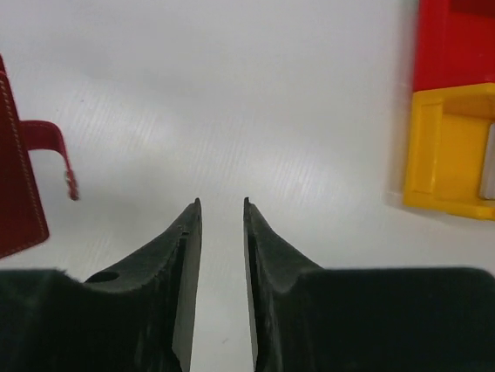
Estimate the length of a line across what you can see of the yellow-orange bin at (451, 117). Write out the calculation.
Physical size ≈ 12.1 cm
Opposite edges: (457, 87), (457, 215)
Apparent size = 215 - 87 = 128 px
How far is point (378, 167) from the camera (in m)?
0.38
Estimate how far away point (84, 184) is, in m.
0.36
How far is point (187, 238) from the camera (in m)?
0.11
